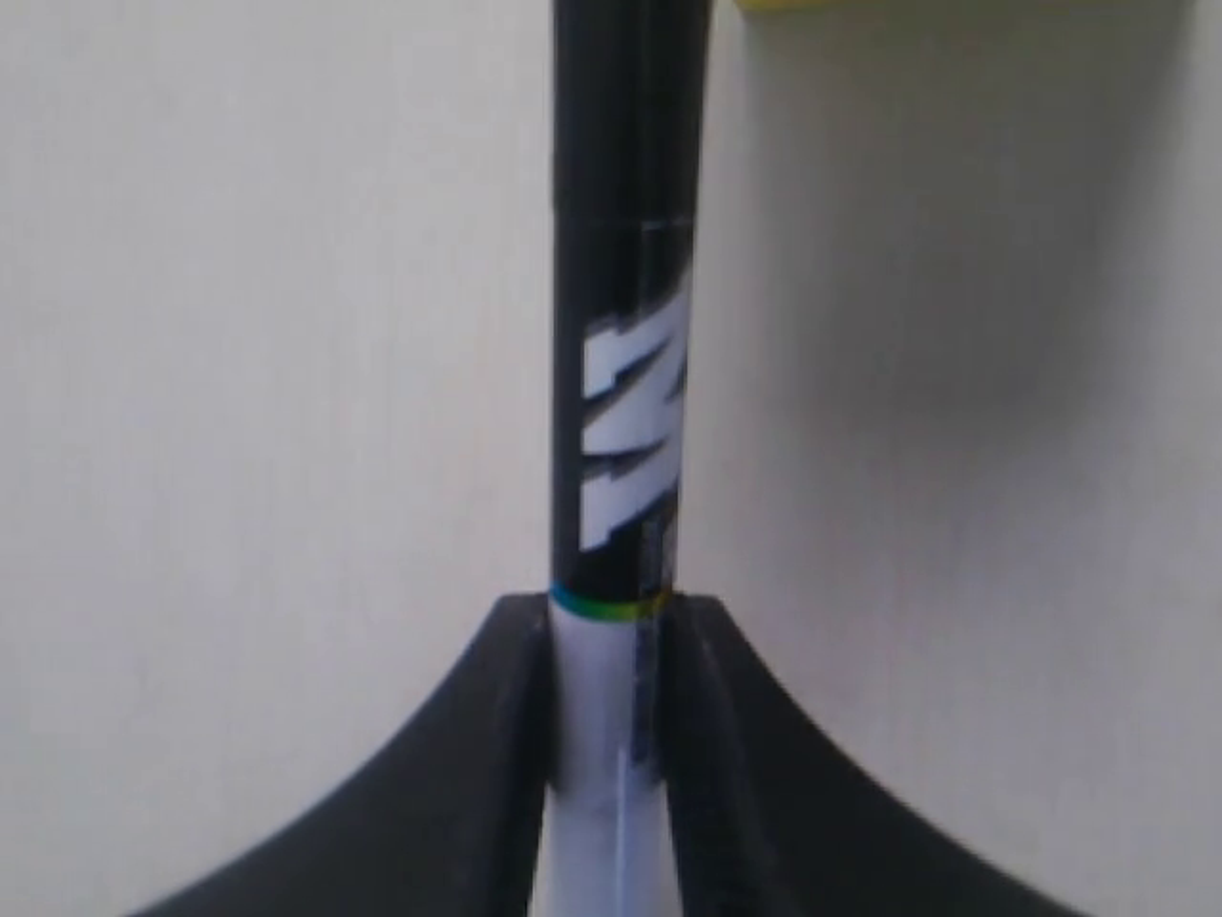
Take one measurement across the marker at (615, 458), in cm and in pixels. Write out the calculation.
Real size ≈ 1.3 cm
Edges: (552, 458), (680, 458)
Apparent size = 680 − 552 = 128 px
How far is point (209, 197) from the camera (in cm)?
17.3
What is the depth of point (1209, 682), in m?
0.128
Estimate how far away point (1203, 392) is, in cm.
12.4
